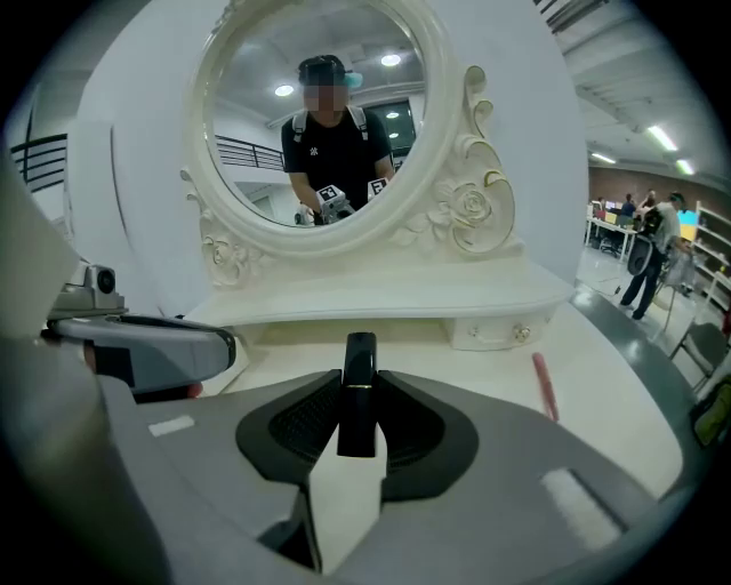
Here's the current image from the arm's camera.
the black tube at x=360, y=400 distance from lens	0.098 m.
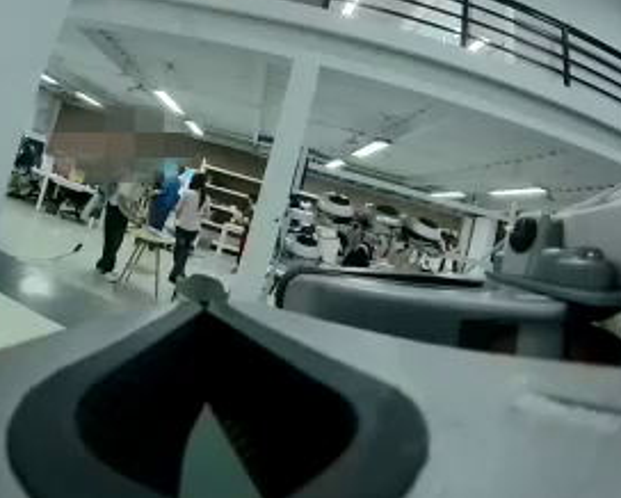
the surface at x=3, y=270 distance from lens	2.158 m.
